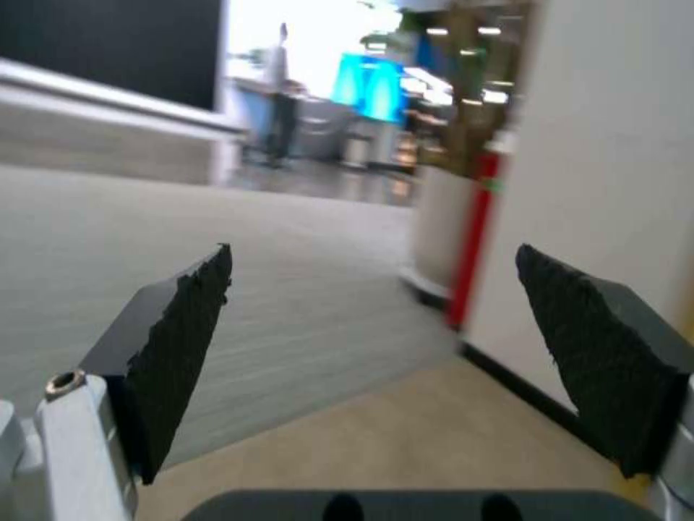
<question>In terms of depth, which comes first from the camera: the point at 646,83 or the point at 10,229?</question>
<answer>the point at 646,83</answer>
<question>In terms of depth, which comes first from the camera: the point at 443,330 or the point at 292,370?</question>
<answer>the point at 292,370</answer>
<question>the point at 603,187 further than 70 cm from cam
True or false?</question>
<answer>true</answer>
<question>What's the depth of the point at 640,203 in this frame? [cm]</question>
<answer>93.4 cm</answer>
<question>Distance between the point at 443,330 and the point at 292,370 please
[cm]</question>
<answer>75.1 cm</answer>
